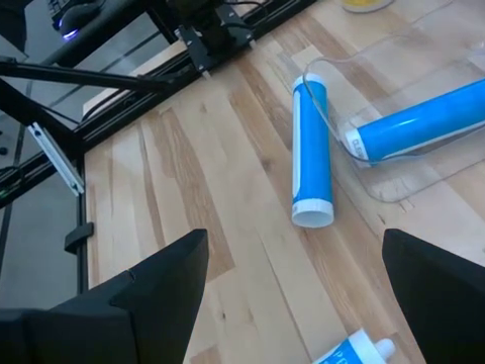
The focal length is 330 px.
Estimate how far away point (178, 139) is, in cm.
58.6
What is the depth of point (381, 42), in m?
0.51
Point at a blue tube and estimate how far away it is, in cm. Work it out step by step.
Pixel: (451, 114)
Endpoints: (448, 93), (463, 131)
Size in the image = √((463 - 448)² + (131 - 93)²) = 41 px
Actual size ≈ 4.5 cm
Distance = focal length × actual size / size in the image = 330 × 4.5 / 41 = 36.2 cm
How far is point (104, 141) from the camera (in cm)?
67.7
